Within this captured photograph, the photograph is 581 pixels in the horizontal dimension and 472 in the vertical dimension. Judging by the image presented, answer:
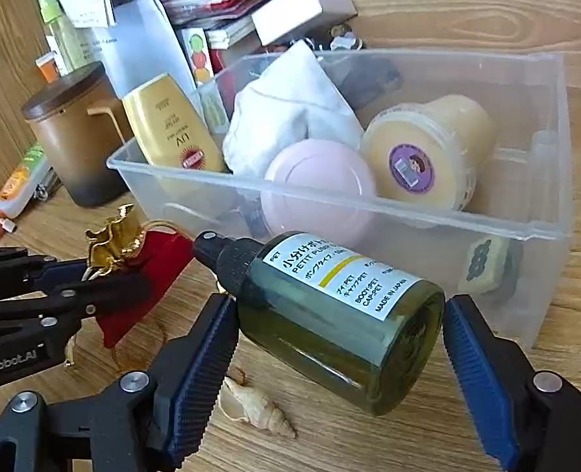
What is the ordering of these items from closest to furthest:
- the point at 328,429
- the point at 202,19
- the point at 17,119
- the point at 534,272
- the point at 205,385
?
the point at 205,385
the point at 534,272
the point at 328,429
the point at 202,19
the point at 17,119

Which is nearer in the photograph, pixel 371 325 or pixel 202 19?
pixel 371 325

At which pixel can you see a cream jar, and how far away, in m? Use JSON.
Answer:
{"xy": [422, 156], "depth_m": 0.195}

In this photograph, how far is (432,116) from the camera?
0.18 metres

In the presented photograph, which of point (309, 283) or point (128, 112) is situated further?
point (128, 112)

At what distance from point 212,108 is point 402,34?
0.657 ft

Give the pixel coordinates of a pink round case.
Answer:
[319, 180]

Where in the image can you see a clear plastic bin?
(539, 285)

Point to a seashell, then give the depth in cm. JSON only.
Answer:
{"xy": [257, 406], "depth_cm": 16.4}

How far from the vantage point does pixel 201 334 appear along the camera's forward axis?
9.6 cm

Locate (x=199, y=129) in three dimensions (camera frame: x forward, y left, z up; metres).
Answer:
(0.258, 0.062, 0.070)

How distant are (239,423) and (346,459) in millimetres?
53

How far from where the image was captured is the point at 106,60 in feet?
1.28

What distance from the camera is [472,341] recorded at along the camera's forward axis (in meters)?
0.09

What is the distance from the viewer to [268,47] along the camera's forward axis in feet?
1.17

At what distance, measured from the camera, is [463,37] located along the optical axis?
0.32 metres

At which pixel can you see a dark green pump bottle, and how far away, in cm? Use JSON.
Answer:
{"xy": [345, 311], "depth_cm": 9.6}

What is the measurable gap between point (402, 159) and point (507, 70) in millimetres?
101

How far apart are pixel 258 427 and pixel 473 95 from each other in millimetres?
241

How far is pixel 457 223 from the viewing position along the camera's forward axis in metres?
0.13

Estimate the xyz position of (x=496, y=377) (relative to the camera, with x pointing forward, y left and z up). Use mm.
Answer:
(72, -42, -31)

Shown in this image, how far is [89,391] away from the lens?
206 mm
